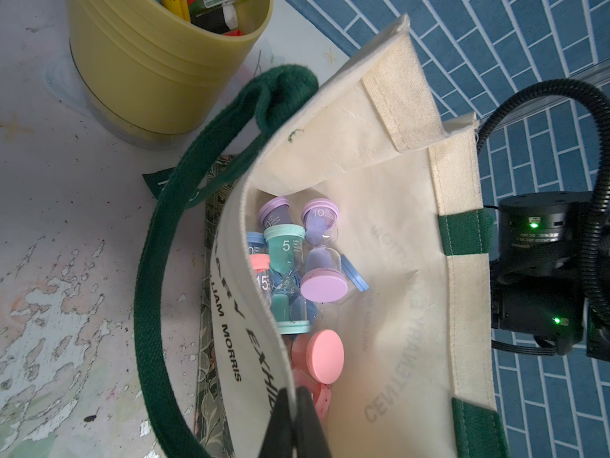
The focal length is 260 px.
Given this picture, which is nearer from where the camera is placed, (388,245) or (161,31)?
(161,31)

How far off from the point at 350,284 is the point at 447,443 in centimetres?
14.9

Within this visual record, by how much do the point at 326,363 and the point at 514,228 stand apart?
20.3 cm

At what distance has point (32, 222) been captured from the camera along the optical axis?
0.648 ft

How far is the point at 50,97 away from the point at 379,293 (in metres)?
0.349

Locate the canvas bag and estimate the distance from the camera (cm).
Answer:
(392, 277), 26.6 cm

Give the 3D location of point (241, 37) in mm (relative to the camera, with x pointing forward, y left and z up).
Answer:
(168, 41, 116)

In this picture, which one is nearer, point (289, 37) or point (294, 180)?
point (294, 180)

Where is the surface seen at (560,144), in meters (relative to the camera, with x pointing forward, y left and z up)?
(0.638, -0.608, 0.187)

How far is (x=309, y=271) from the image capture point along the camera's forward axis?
26.3 centimetres

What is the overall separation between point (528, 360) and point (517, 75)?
24.81 inches

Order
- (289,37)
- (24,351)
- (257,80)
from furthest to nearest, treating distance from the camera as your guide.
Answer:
1. (289,37)
2. (24,351)
3. (257,80)

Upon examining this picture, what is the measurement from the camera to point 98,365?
8.16 inches

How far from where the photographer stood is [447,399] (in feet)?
0.744

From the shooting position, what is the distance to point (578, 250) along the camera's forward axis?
8.15 inches

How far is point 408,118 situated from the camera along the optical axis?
0.166m

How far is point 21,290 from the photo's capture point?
0.187 m

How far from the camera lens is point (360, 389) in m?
0.254
